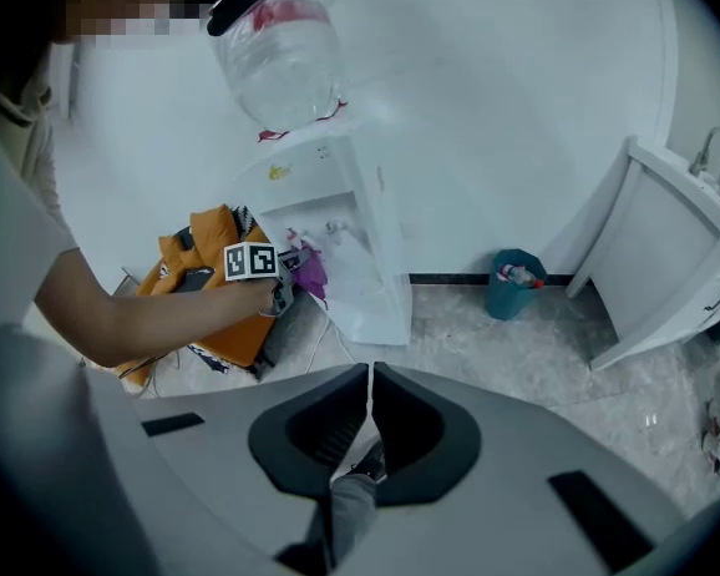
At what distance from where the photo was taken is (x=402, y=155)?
1.718 ft

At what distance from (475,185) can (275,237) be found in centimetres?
66.9

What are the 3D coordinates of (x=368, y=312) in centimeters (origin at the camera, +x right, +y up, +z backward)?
(2.9, -8.8, -67.5)

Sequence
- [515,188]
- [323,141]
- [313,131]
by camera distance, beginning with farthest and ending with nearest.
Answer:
[515,188], [313,131], [323,141]

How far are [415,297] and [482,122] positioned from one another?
0.838 metres

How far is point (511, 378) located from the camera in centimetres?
61.3

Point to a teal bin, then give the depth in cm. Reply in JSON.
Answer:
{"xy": [515, 289], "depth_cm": 56.5}

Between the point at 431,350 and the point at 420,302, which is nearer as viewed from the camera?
the point at 431,350

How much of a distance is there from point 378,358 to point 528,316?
779mm

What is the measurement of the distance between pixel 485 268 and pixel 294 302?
1168 millimetres

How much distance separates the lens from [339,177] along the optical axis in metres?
0.298

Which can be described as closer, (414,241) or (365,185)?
(365,185)

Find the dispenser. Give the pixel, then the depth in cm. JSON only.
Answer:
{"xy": [356, 249], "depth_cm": 46.6}

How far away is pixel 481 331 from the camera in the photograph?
77.6cm

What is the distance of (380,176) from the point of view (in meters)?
0.400

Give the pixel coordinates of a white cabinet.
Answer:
(674, 257)

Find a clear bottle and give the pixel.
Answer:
(282, 57)

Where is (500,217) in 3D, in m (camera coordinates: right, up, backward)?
(0.542, 0.267, -0.580)

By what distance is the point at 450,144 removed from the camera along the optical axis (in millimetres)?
448

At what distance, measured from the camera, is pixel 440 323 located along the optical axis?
2.851 ft

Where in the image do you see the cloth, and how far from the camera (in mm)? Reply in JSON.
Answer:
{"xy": [310, 277], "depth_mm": 487}

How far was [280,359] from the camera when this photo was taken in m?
1.025
